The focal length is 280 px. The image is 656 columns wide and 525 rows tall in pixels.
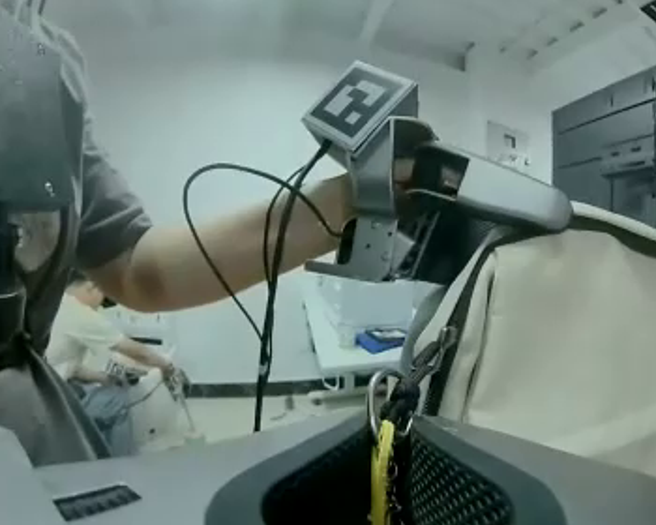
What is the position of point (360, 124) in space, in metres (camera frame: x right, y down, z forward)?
(0.018, -0.086, 0.166)

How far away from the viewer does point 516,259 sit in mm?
138

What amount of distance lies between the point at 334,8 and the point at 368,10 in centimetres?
30.7

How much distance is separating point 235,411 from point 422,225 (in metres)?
2.106

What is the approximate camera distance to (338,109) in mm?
178

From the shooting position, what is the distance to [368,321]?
109.2 cm

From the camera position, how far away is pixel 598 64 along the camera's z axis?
59.00 inches

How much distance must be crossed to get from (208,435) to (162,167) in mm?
1783

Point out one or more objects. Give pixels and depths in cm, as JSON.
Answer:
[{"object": "yellow tag", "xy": [379, 471], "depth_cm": 9.1}]

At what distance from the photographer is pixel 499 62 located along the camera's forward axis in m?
1.948

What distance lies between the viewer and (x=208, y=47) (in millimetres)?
1883

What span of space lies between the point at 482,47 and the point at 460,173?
9.460 ft

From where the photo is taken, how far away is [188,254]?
247 millimetres

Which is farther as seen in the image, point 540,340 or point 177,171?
point 177,171

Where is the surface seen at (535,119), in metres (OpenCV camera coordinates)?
(1.855, -1.379, 2.001)

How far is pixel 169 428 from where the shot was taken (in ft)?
5.184

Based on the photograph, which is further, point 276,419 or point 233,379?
point 233,379

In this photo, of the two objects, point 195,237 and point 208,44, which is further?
point 208,44
